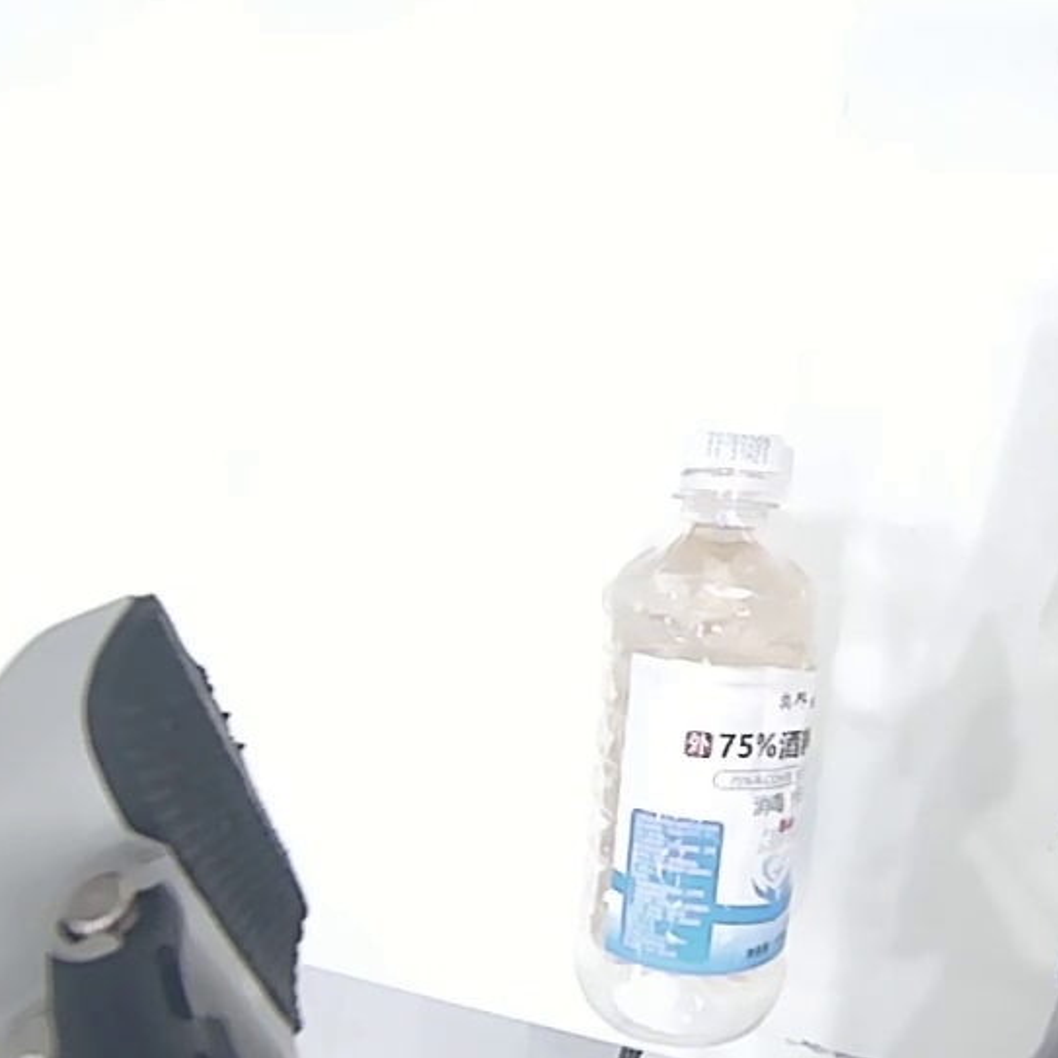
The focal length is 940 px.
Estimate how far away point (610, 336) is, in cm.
30.0
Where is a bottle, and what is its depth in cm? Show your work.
Location: (708, 618)
Endpoints: (680, 1044), (727, 432)
Size in pixels = √((727 - 680)² + (1044 - 432)²) = 614 px
Actual size ≈ 17.8 cm
Depth = focal length × actual size / size in pixels = 940 × 17.8 / 614 = 27.3 cm
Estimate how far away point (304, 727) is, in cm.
33.0
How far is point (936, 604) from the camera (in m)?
0.310
